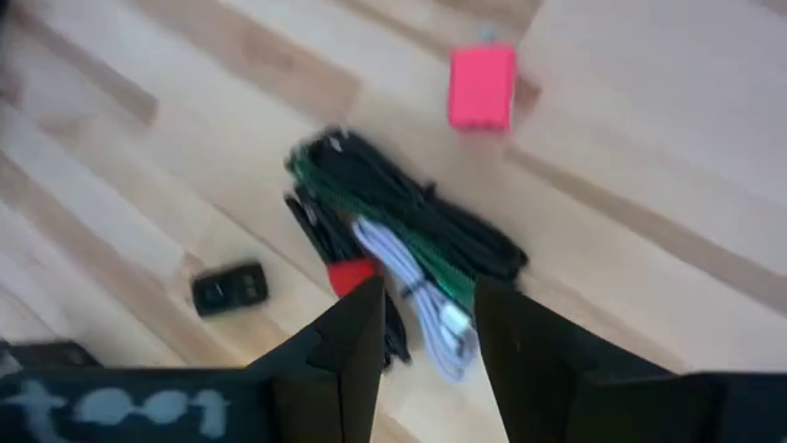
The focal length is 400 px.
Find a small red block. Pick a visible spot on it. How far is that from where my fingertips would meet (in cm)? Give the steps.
Where the fingertips would meet: pixel (433, 295), depth: about 11.0 cm
Small red block: pixel (485, 62), depth: about 20.4 cm
Forward = object depth - fingertip depth = 20.4 - 11.0 = 9.4 cm
Right of the fingertips: about 3.5 cm
Down from the fingertips: about -10.3 cm
Straight-line distance = sqrt(forward^2 + right^2 + down^2) = sqrt(9.4^2 + 3.5^2 + (-10.3)^2) = 14.4 cm
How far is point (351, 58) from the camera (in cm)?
26.4
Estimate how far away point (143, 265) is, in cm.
33.2
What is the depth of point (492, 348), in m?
0.09
